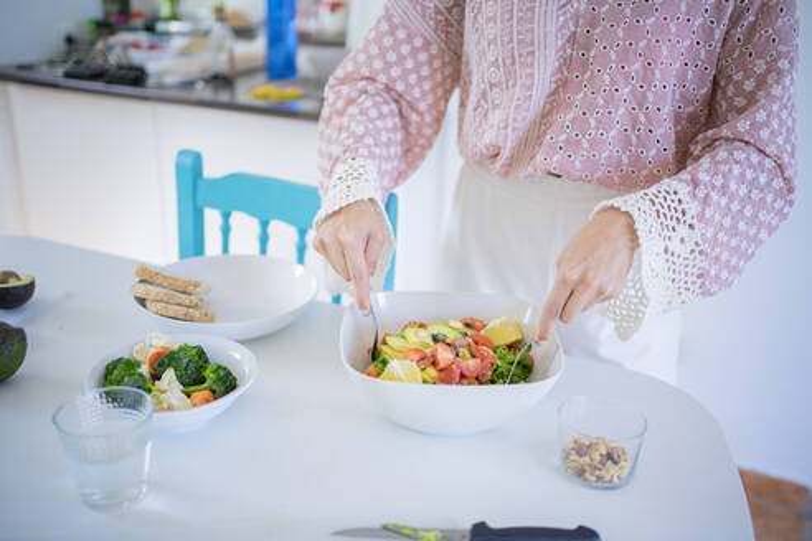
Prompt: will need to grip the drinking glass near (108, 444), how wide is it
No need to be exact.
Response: 8 cm

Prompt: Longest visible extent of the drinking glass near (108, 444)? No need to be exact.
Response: 11 cm

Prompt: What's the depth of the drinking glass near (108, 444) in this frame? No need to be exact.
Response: 97 cm

